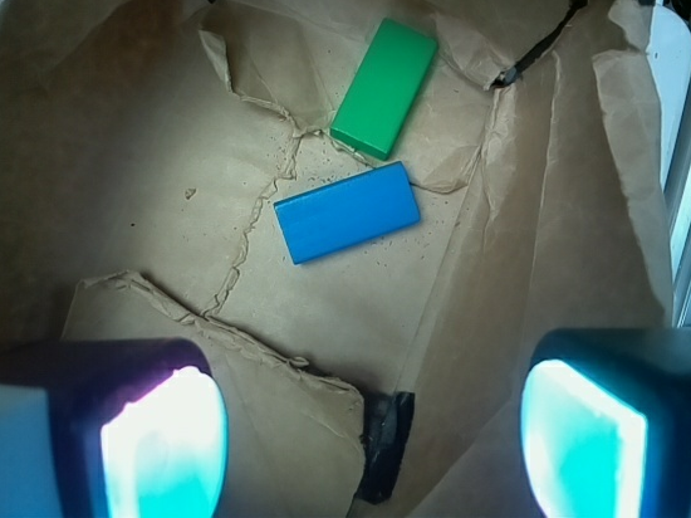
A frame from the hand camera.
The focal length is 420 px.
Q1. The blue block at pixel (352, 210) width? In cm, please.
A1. approximately 3 cm

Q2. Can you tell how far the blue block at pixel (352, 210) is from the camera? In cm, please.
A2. approximately 20 cm

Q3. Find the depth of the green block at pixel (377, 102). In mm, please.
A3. approximately 201 mm

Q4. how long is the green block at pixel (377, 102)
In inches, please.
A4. approximately 3 in

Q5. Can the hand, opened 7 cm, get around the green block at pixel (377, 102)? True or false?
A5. true

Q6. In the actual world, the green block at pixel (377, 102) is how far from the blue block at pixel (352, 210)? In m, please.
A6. approximately 0.05 m

